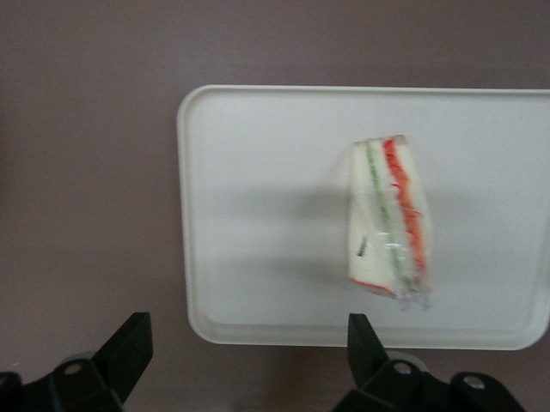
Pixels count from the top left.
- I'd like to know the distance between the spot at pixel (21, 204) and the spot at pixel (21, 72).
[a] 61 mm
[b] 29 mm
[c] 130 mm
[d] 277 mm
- c
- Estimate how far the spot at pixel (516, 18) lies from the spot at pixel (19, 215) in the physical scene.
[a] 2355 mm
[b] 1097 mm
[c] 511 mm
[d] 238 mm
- c
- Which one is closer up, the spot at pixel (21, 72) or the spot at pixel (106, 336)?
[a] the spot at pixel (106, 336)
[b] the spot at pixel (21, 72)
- b
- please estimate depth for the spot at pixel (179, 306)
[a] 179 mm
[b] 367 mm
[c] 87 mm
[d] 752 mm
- b
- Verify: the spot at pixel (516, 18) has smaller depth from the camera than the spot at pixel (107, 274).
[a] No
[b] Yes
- b
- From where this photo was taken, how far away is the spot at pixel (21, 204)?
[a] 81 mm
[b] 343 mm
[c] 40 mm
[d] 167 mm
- b
